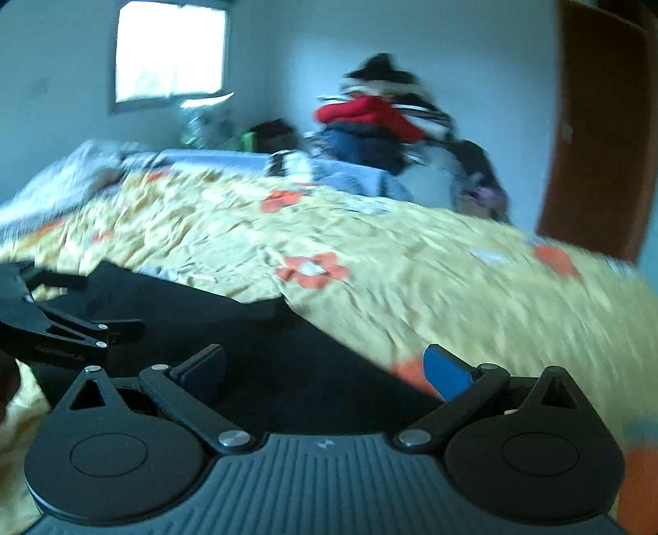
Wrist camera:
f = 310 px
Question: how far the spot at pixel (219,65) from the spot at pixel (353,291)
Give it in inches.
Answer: about 108.9 in

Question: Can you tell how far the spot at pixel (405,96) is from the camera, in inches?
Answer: about 69.4 in

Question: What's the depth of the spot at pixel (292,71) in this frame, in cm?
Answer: about 243.4 cm

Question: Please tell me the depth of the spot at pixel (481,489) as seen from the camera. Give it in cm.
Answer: about 3.8 cm

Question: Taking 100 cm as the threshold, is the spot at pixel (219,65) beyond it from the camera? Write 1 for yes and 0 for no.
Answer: 1

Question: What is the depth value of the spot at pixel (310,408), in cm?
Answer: about 19.3 cm

